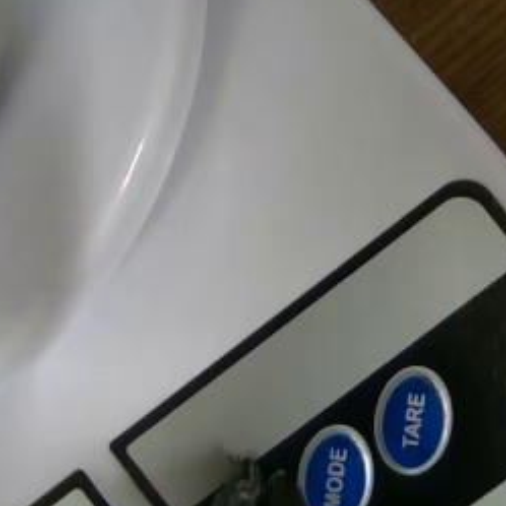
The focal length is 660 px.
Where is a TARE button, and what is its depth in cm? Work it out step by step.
Pixel: (415, 409)
Opposite edges: (413, 366), (413, 474)
Size in the image = 474 - 366 = 108 px
Real size ≈ 1.6 cm
Distance from the camera = focal length * real size / size in the image = 660 * 1.6 / 108 = 9.8 cm
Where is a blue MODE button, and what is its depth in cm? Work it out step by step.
Pixel: (334, 462)
Opposite edges: (299, 478), (372, 478)
Size in the image = 372 - 299 = 73 px
Real size ≈ 1.1 cm
Distance from the camera = focal length * real size / size in the image = 660 * 1.1 / 73 = 9.9 cm
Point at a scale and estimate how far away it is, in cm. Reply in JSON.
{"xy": [346, 285], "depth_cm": 9.8}
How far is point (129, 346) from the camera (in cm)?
10.2
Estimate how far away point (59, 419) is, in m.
0.102
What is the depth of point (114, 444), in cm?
10.1
